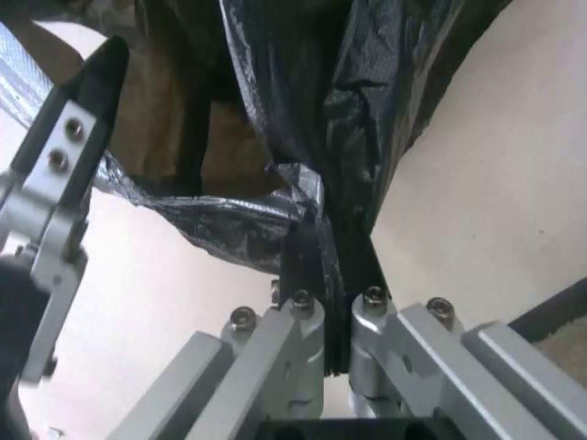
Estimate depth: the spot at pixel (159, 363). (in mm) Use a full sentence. In this image, the depth of the spot at pixel (159, 363) is roughly 599 millimetres.
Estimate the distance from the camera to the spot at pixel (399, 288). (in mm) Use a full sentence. The z-distance from the camera to the spot at pixel (399, 288) is 464 millimetres.
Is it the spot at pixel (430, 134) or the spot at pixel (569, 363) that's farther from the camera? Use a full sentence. Between the spot at pixel (430, 134) and the spot at pixel (569, 363), the one lying at greater depth is the spot at pixel (569, 363).
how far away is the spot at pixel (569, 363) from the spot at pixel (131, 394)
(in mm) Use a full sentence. Measured in 3D, the distance from the spot at pixel (131, 394) to the spot at pixel (569, 363) is 844 millimetres.
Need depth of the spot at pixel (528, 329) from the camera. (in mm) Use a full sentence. The estimated depth of the spot at pixel (528, 329) from the camera is 476 millimetres.
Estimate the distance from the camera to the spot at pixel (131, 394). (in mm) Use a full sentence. Relative to the camera, the spot at pixel (131, 394) sits at a depth of 680 millimetres.
